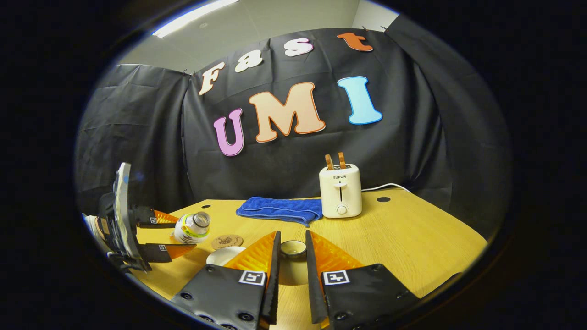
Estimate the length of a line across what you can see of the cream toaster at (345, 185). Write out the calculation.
Real size ≈ 12.7 cm
Edges: (319, 187), (361, 184)
Apparent size = √((361 − 319)² + (187 − 184)²) = 42 px
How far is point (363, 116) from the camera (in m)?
0.618
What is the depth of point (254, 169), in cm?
84.1
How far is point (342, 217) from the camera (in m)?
0.428
